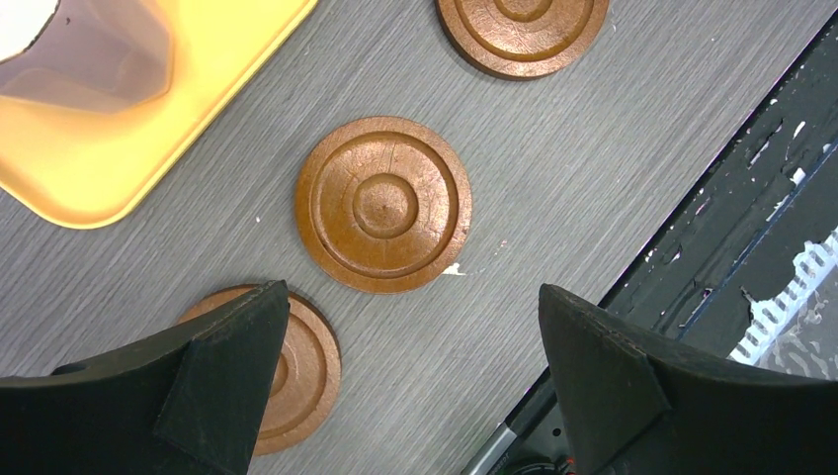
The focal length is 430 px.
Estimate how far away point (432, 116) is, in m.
0.27
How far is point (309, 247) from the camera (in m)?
0.26
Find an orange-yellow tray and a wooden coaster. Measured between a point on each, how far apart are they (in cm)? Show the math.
Orange-yellow tray: at (85, 160), depth ≈ 24.6 cm
Wooden coaster: at (382, 185), depth ≈ 26.8 cm
Offset across the image ≈ 17.2 cm
Depth offset = 26.8 - 24.6 = 2.2 cm
Straight-line distance = √(offset across the image² + depth offset²) = √(17.2² + 2.2²) = 17.3 cm
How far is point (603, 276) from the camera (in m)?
0.30
